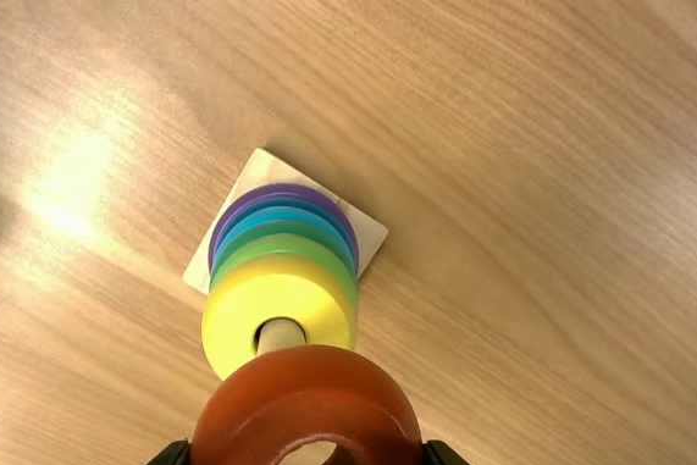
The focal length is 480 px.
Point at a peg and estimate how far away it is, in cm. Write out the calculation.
Pixel: (280, 333)
Endpoints: (256, 339), (303, 328)
Size in the image = √((303 − 256)² + (339 − 328)²) = 48 px
Actual size ≈ 1.4 cm
Distance = focal length × actual size / size in the image = 480 × 1.4 / 48 = 14.0 cm
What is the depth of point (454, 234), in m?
0.28
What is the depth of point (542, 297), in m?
0.30
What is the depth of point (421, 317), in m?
0.30
